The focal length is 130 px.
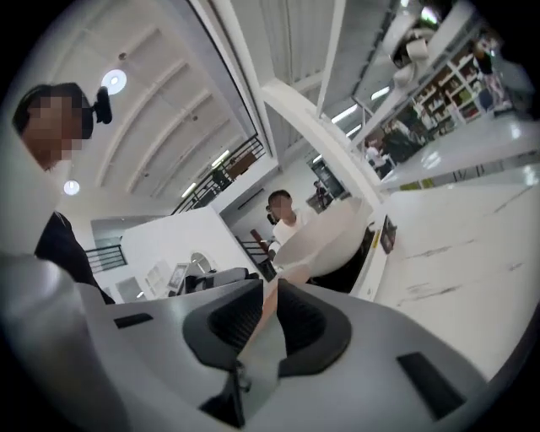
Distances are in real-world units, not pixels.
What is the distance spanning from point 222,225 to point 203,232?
431 mm

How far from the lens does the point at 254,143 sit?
3666 mm

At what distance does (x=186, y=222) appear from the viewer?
2367 mm

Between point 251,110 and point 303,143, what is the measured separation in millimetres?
2270

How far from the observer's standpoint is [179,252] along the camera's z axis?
2.36 metres

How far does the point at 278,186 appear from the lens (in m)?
4.54

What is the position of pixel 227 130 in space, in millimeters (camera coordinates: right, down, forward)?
(-2099, -4216, 5275)

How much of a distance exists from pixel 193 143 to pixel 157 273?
5291 millimetres

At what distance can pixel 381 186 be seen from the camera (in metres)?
0.86

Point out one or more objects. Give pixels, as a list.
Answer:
- pan (326,240)

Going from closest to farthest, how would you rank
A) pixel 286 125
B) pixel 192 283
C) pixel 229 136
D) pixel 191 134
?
pixel 192 283 < pixel 286 125 < pixel 191 134 < pixel 229 136

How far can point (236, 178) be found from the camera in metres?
3.89

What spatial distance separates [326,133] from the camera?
99.9cm

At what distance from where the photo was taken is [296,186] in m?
4.51

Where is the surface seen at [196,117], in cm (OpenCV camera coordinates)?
(-257.5, -345.0, 335.3)

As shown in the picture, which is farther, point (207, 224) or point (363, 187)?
point (207, 224)

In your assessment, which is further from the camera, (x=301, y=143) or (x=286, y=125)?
(x=301, y=143)

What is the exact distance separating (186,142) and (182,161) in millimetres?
1023
